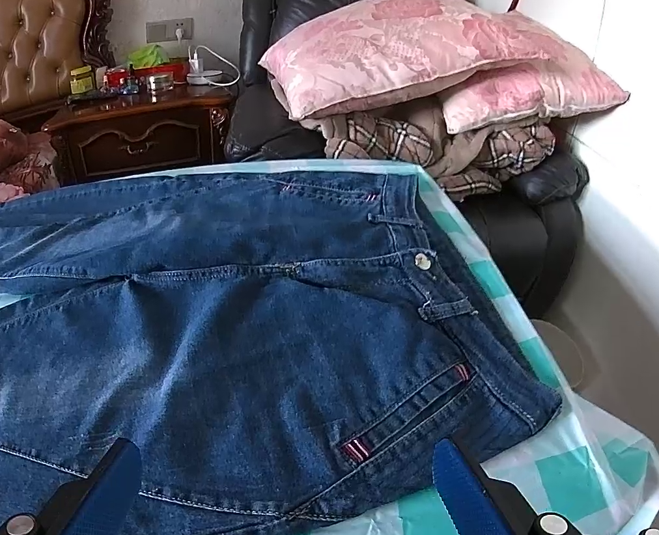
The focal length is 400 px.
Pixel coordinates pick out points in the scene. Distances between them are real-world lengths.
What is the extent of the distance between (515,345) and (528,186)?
71.3cm

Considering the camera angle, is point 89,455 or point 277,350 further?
point 277,350

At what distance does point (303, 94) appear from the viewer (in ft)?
2.39

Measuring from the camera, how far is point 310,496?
0.21 meters

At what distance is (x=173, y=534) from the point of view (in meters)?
0.18

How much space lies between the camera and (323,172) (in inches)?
21.80

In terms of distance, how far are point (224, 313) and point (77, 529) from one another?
0.868 feet

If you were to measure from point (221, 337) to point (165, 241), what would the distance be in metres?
0.13

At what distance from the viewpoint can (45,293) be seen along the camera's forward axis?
1.085 feet

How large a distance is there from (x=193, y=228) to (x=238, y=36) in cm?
126.4

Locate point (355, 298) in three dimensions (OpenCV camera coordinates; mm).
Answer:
(22, 26, 338)

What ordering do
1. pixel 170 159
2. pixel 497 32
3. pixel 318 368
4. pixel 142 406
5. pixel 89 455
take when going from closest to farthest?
pixel 89 455 → pixel 142 406 → pixel 318 368 → pixel 497 32 → pixel 170 159

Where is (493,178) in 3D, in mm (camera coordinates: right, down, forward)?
(394, -224, 899)

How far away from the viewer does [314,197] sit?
49.1 cm

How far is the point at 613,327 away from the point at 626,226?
258mm

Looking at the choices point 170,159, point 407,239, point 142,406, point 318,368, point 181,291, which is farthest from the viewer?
point 170,159

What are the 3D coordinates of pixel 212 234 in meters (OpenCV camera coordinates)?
(-0.113, -0.034, 0.381)

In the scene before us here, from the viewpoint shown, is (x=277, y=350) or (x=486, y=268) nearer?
(x=277, y=350)

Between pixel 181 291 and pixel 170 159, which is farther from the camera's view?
pixel 170 159

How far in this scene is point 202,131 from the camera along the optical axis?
3.659 feet

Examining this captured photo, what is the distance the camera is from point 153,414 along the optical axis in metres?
0.24

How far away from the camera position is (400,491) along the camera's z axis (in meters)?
0.21

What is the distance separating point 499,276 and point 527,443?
7.64 inches
